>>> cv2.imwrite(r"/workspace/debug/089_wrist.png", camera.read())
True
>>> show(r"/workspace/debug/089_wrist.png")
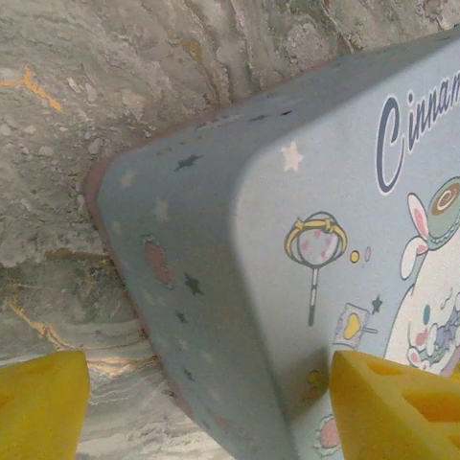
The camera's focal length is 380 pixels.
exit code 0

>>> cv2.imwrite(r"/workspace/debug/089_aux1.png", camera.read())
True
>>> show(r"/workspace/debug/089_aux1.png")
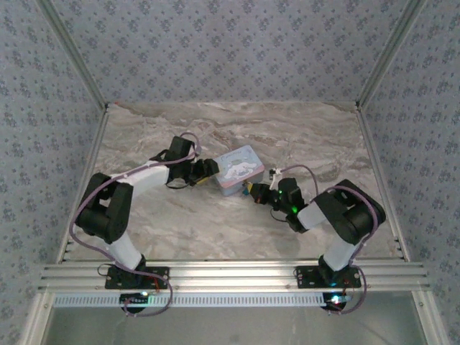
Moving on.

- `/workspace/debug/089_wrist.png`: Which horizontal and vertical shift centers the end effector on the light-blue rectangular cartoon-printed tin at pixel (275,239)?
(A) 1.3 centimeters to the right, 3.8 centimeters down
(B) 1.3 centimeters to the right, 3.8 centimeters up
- B
